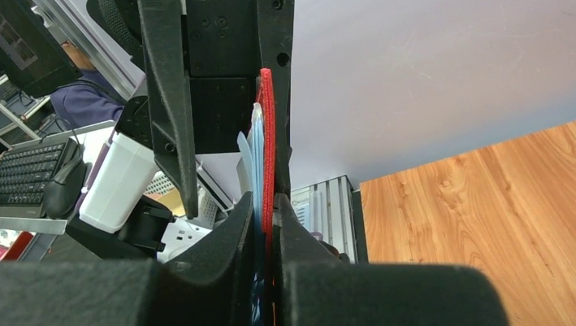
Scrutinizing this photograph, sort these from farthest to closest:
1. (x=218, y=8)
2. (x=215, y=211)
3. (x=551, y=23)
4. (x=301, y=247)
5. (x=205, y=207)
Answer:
(x=215, y=211) > (x=205, y=207) > (x=551, y=23) > (x=218, y=8) > (x=301, y=247)

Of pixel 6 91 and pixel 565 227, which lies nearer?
pixel 565 227

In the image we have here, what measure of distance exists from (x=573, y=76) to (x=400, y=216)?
0.391m

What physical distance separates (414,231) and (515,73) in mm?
334

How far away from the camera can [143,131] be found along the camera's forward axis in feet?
1.054

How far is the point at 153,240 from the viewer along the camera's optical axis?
0.476 m

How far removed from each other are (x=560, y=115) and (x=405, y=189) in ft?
1.055

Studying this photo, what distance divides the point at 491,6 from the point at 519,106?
212 mm

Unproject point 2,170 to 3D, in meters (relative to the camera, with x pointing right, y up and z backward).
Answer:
(-0.600, -0.015, -0.719)

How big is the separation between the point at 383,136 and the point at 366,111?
0.236ft

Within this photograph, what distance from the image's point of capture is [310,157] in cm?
77.7

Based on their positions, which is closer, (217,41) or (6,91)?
(217,41)

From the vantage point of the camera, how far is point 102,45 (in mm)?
614

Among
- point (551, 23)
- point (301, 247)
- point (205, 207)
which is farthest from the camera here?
point (205, 207)

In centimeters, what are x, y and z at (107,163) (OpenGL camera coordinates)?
(-18.9, -0.1, -36.1)

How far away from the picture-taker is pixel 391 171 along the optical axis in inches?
31.08

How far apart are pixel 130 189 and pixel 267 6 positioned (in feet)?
0.920

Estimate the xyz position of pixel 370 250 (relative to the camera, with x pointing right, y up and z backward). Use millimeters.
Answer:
(149, -159, -639)

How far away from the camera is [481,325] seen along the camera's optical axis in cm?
3.1

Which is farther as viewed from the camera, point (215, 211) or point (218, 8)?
point (215, 211)

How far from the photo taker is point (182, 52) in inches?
7.60

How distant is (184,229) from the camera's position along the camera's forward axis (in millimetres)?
499

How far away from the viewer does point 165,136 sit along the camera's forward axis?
0.661ft
